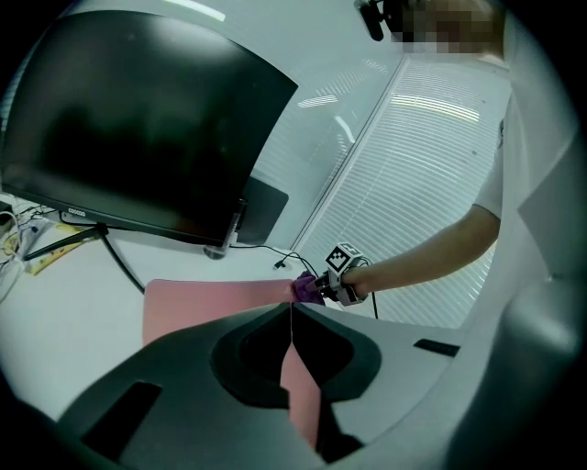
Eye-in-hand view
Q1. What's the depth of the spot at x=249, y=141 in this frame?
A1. The spot at x=249, y=141 appears at a camera distance of 0.209 m.

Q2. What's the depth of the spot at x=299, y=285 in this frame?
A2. The spot at x=299, y=285 appears at a camera distance of 0.440 m.

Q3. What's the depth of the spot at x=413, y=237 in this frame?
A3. The spot at x=413, y=237 appears at a camera distance of 0.404 m.

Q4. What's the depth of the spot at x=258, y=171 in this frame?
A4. The spot at x=258, y=171 appears at a camera distance of 0.445 m.

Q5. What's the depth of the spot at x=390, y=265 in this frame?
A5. The spot at x=390, y=265 appears at a camera distance of 0.263 m.

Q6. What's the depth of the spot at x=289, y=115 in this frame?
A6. The spot at x=289, y=115 appears at a camera distance of 0.377 m.

